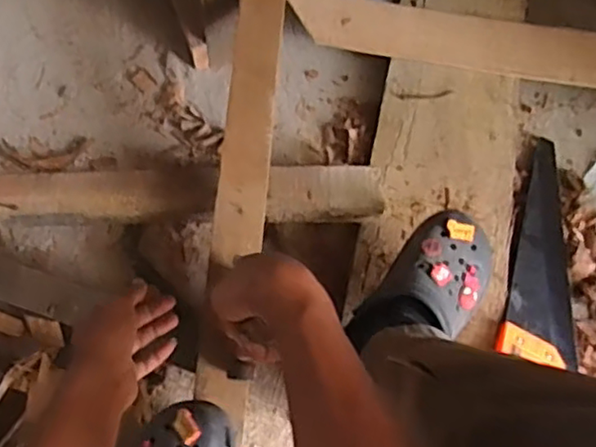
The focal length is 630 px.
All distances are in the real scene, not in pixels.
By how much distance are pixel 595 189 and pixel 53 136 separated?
77.3cm

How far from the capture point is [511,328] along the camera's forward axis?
2.540ft

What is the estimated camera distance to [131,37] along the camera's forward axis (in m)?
0.987

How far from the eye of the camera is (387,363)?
55.4 cm

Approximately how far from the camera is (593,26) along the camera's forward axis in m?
1.037

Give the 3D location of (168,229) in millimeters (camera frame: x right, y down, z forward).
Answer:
(-177, 7, 848)

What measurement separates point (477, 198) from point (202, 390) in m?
0.432

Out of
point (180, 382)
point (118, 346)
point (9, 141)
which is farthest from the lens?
point (9, 141)

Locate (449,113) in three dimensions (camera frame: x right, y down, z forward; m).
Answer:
(0.213, -0.158, 0.907)

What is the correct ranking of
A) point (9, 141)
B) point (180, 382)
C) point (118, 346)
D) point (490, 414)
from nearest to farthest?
point (490, 414)
point (118, 346)
point (180, 382)
point (9, 141)

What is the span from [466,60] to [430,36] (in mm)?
65

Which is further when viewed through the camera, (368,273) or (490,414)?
(368,273)

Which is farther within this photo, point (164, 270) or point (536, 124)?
point (536, 124)

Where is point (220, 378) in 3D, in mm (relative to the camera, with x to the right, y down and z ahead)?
(-85, 165, 687)

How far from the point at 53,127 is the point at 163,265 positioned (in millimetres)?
288

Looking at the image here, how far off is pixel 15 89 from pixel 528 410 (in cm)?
85.0

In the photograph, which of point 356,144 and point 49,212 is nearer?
point 49,212

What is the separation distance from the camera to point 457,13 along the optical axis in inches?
38.70

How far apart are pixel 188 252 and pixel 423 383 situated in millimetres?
417

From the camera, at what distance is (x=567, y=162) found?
92.9 centimetres

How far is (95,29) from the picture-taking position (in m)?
0.991

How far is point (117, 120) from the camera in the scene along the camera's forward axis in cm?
91.7

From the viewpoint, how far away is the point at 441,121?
2.961 feet
